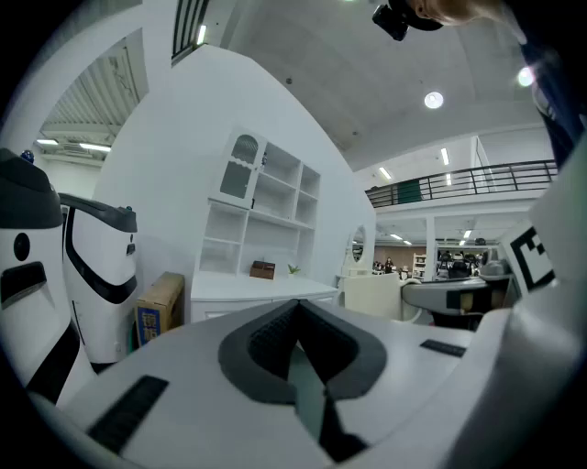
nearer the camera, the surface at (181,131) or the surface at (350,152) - the surface at (181,131)
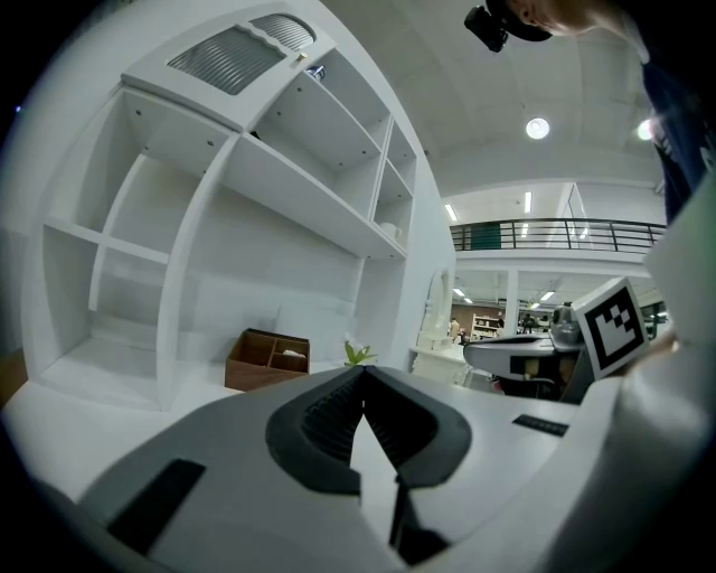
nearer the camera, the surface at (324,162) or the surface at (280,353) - the surface at (280,353)
